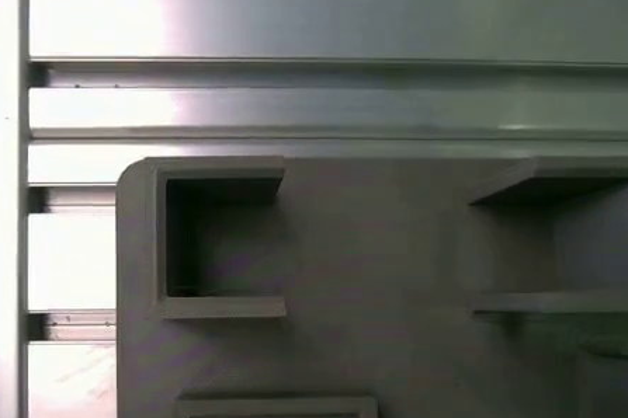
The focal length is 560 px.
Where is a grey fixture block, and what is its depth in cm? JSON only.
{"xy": [576, 230], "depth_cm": 16.0}
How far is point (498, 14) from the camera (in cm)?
18.0
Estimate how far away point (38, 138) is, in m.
0.176
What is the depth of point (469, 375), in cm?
17.0
